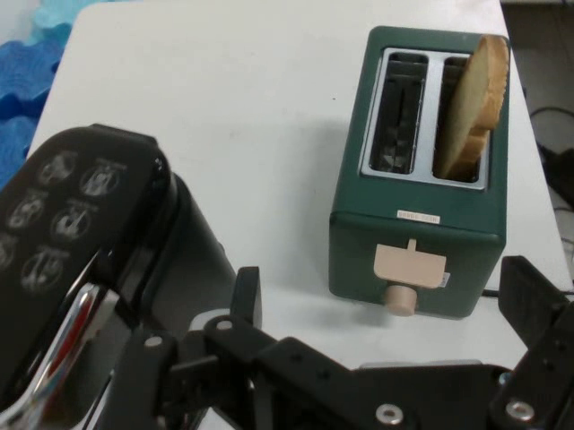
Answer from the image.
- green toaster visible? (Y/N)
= Y
